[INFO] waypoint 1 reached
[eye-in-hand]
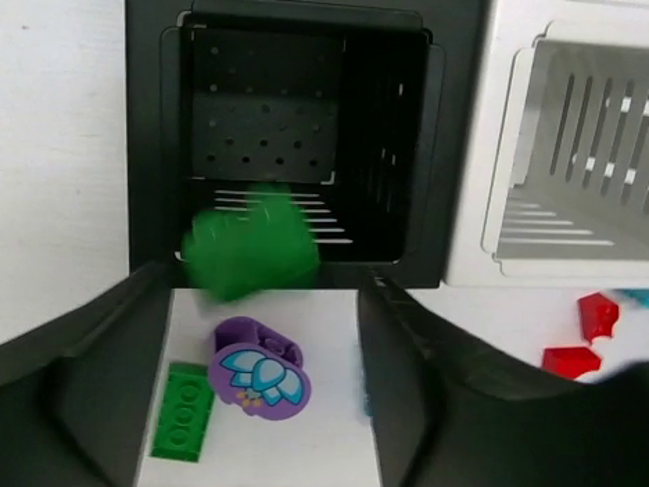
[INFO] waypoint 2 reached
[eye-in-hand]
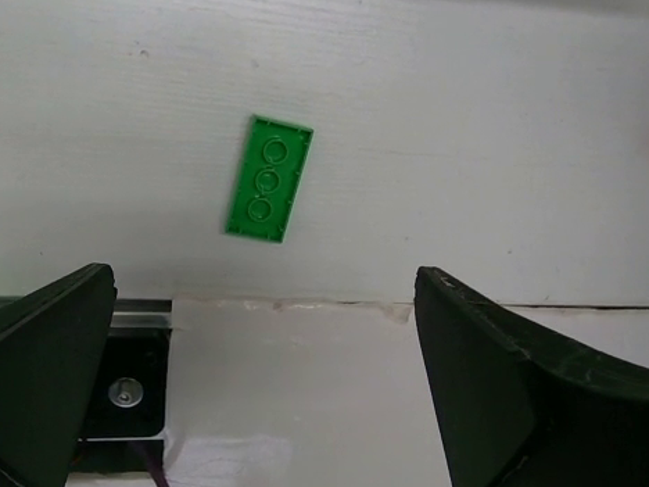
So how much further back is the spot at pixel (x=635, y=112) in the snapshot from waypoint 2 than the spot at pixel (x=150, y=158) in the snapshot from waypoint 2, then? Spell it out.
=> Six centimetres
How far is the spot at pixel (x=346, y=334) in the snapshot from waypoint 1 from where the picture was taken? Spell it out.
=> Thirty-five centimetres
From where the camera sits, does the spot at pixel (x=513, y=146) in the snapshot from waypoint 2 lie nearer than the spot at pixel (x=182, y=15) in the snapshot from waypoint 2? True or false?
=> False
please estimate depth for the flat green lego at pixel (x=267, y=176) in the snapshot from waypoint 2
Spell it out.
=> Twenty-nine centimetres
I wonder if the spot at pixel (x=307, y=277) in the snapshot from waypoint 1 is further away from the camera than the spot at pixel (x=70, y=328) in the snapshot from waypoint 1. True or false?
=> True
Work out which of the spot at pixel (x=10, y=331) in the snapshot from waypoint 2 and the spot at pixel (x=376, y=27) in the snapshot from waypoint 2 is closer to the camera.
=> The spot at pixel (x=10, y=331) in the snapshot from waypoint 2
